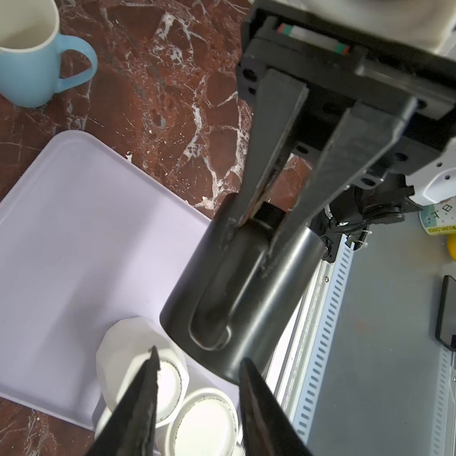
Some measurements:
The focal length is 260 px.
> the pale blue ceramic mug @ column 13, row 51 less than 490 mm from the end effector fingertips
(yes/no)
yes
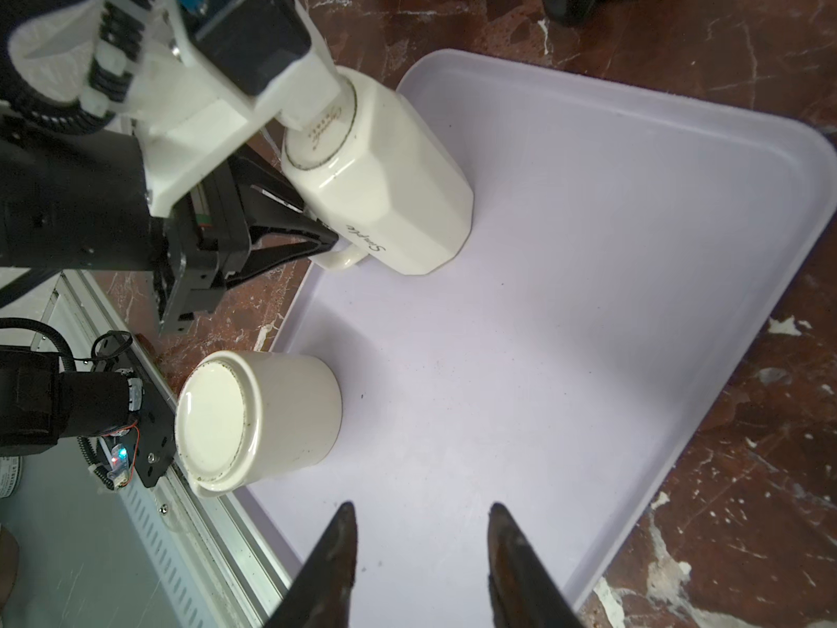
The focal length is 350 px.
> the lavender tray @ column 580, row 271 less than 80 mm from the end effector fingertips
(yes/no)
no
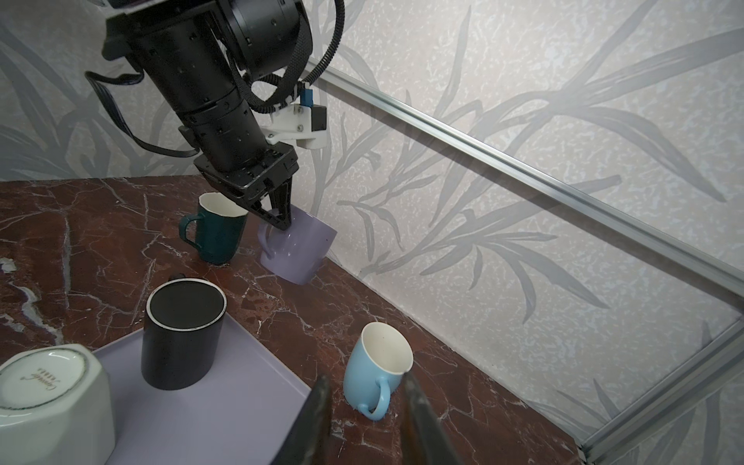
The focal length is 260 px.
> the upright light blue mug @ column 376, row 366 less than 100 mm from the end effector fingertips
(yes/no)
no
